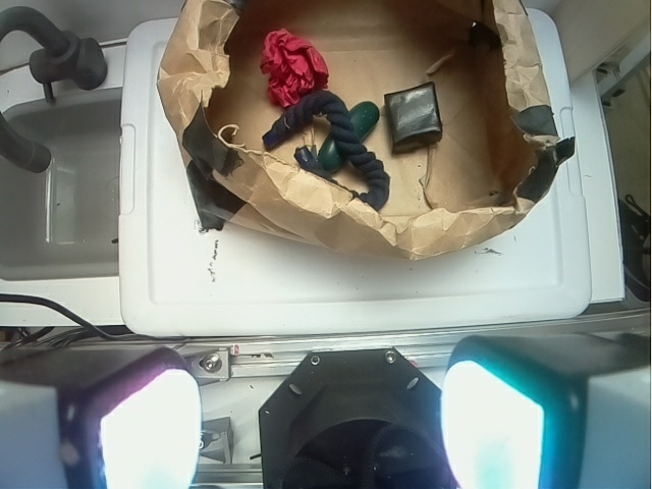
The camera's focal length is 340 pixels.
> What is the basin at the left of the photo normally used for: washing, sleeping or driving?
Washing
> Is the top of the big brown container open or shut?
Open
> From the camera, how far is the white lid at (357, 284) in cm? No need to be exact. Return JSON.
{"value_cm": 29}
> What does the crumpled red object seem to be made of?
It seems to be made of crumpled paper.
> Estimate depth: the spot at (413, 114). I need it in cm. No need to be exact. Return JSON.
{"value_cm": 27}
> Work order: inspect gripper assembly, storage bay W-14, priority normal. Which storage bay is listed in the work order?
The work order lists storage bay W-14.
